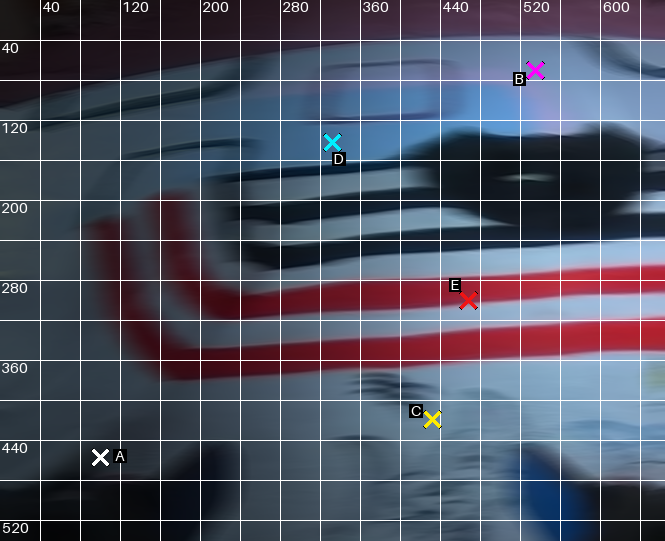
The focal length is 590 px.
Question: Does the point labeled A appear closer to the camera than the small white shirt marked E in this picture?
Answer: Yes.

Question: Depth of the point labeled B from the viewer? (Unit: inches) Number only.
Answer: 17.2

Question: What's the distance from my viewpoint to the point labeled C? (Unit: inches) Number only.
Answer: 8.6

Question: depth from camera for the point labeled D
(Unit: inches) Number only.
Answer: 15.3

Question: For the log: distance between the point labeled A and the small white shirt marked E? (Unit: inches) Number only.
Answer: 7.0

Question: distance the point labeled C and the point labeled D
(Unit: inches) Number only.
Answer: 8.9

